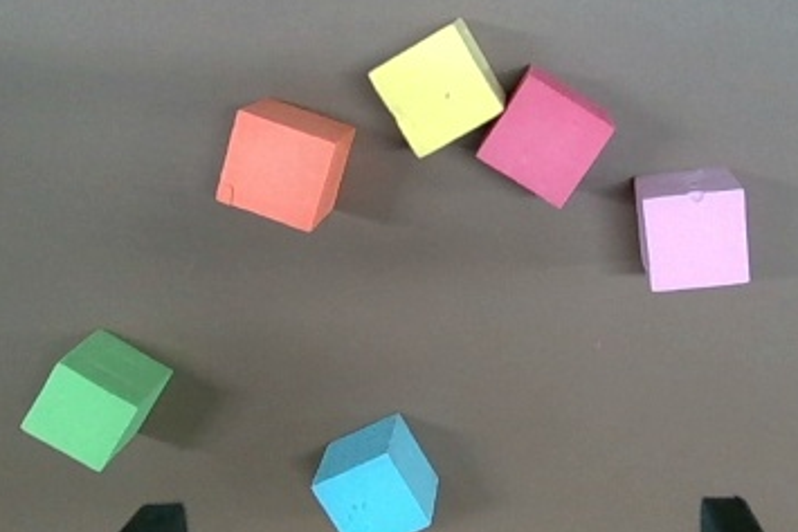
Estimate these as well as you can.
<question>Would you say the yellow block at pixel (441, 90) sits to the right of the claw?
A: No
B: Yes</question>
<answer>A: No</answer>
<question>Moving the purple block at pixel (691, 212) toward the yellow block at pixel (441, 90): up or down, as seen in the picture?
A: down
B: up</question>
<answer>B: up</answer>
<question>Which direction, right or left, gets the purple block at pixel (691, 212) over to the yellow block at pixel (441, 90)?
A: left
B: right</question>
<answer>A: left</answer>
<question>I need the gripper to get closer to the orange block at pixel (286, 158). In the image, should it go down or up?
A: up
B: down</question>
<answer>A: up</answer>
<question>Select right or left: where is the orange block at pixel (286, 158) relative to the purple block at pixel (691, 212) in the photo?
A: left
B: right</question>
<answer>A: left</answer>
